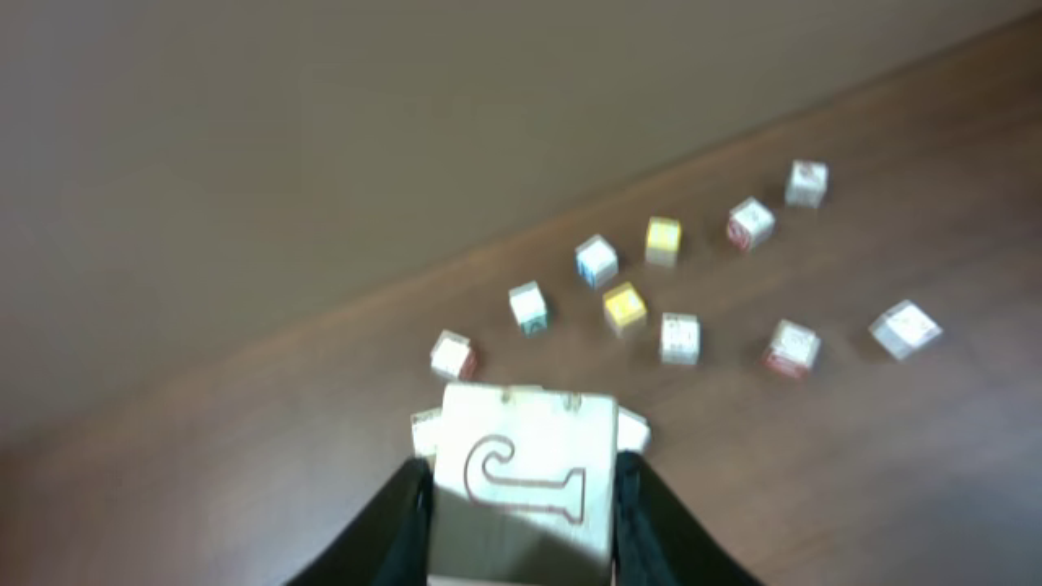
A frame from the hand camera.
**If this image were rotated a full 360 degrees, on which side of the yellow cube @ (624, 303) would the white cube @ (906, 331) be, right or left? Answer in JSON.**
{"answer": "right"}

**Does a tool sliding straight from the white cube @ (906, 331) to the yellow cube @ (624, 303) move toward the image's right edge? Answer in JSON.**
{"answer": "no"}

